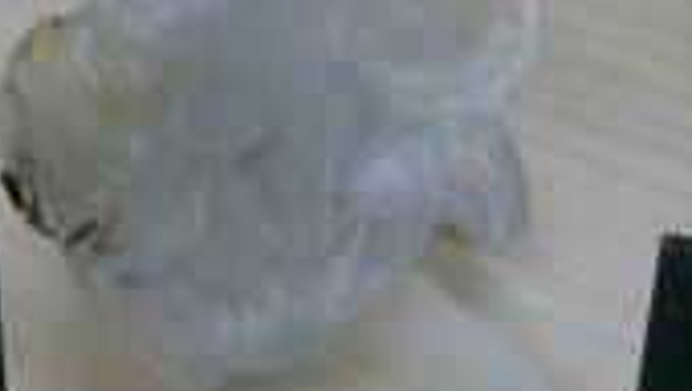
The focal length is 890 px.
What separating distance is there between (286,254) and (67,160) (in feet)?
0.128

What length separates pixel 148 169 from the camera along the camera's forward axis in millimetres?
137

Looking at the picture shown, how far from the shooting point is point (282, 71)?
0.486 feet

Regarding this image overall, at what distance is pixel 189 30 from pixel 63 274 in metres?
0.065

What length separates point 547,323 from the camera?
18.0 centimetres

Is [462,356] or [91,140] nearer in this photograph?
[91,140]

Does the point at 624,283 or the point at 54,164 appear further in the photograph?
the point at 624,283

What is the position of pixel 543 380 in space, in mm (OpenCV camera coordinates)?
(37, 36, 174)

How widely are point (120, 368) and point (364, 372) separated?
0.155 feet

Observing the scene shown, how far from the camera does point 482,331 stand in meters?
0.178

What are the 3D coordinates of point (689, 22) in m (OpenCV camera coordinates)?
(0.081, -0.041, 0.223)

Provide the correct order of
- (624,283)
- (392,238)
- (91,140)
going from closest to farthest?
(91,140) < (392,238) < (624,283)

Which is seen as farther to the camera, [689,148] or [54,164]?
[689,148]

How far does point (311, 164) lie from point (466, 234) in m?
0.050

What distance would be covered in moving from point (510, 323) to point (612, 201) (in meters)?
0.037

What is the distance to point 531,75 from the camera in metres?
0.211

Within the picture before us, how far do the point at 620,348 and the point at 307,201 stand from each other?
73 millimetres

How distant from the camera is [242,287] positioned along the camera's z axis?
0.467 feet

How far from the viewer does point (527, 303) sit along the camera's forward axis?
0.597 ft

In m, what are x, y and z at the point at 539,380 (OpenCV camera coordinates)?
(0.037, 0.036, 0.174)

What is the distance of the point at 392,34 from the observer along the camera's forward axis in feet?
0.536

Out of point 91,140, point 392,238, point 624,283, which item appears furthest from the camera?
point 624,283

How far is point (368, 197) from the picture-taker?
0.157 metres
